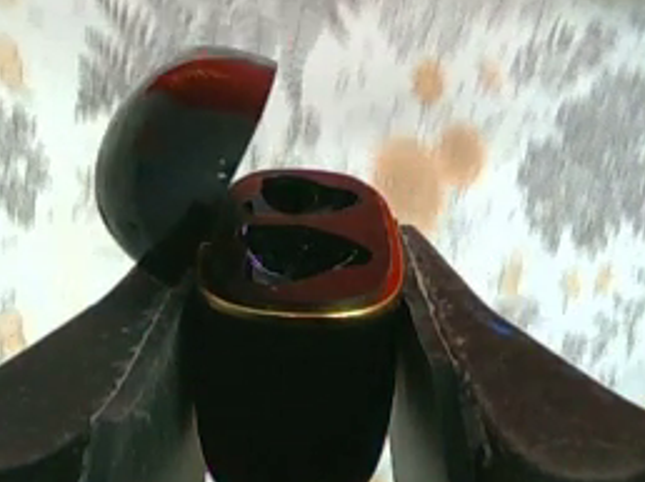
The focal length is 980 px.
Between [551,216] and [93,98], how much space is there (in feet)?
0.856

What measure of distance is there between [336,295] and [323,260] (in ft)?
0.034

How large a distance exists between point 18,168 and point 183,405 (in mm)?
256

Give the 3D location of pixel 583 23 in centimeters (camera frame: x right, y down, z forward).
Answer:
(15.1, -12.6, 55.9)

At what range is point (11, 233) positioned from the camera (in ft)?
1.110

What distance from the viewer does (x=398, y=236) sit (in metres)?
0.131

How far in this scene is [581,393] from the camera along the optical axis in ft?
0.279

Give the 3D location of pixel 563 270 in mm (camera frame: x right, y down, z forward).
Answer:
(126, 15, 519)

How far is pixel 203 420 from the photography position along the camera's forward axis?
0.119m

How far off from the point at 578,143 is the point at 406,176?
5.28 inches

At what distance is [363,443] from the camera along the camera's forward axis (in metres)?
0.120

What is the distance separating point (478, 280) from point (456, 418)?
403 millimetres

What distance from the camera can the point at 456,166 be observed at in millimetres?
478

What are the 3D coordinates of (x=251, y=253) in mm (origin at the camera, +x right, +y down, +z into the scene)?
(-9, 1, 120)

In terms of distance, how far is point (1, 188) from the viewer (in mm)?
338

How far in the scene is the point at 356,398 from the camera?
0.382 feet

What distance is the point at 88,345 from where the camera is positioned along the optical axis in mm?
95

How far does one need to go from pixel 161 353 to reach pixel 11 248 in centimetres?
26.0
